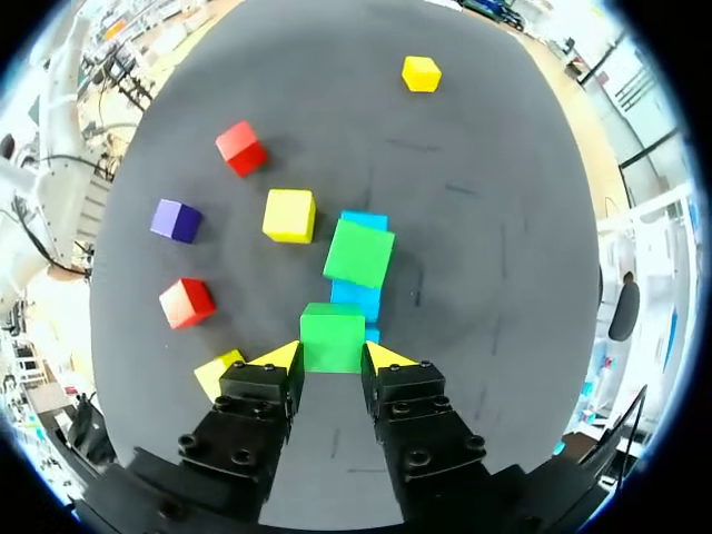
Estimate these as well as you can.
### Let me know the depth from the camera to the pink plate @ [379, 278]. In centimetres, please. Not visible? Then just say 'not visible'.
not visible

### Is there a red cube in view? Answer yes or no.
yes

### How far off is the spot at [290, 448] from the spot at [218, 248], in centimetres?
18.7

